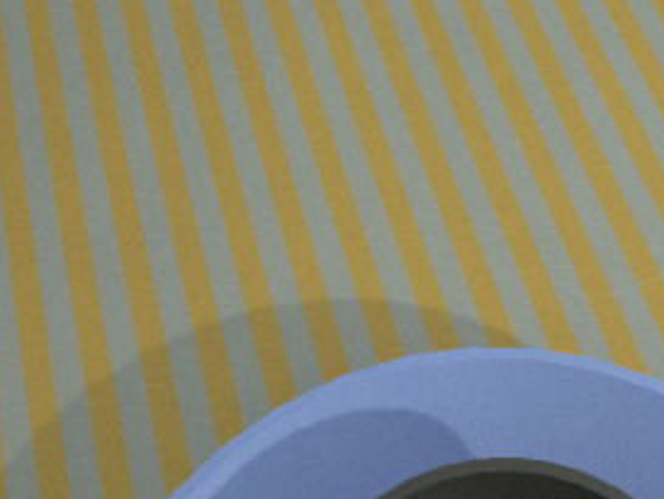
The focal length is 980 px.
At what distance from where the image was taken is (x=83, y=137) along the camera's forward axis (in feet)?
1.018

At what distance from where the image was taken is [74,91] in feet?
1.052

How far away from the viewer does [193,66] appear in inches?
12.60

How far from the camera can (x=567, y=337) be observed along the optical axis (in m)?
0.252

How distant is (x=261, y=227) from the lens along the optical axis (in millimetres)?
284
